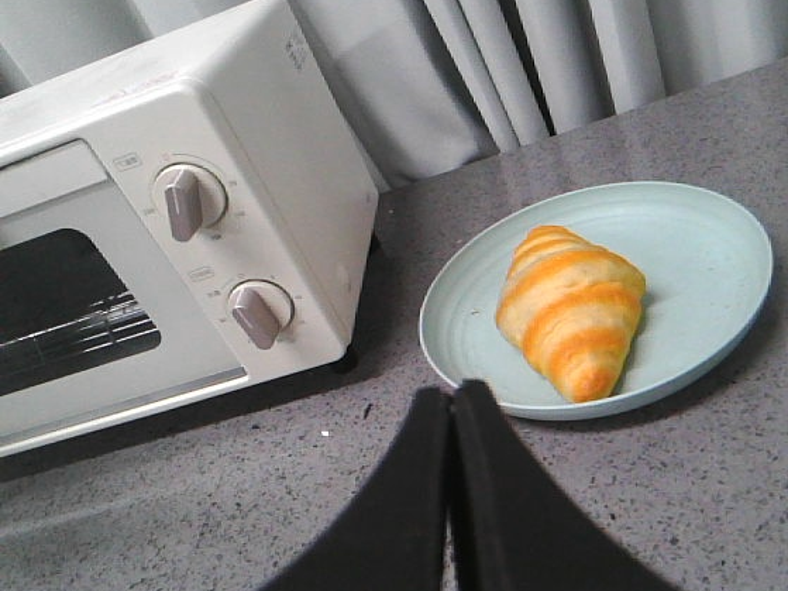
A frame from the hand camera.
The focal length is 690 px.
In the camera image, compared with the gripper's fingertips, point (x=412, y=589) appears lower.
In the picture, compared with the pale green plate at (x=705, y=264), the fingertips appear lower.
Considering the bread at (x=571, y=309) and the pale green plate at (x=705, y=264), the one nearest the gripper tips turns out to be the bread.
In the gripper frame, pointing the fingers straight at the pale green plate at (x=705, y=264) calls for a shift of 14.8 cm right and 7.9 cm down.
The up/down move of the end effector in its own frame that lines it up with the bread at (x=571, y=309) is 8.4 cm down.
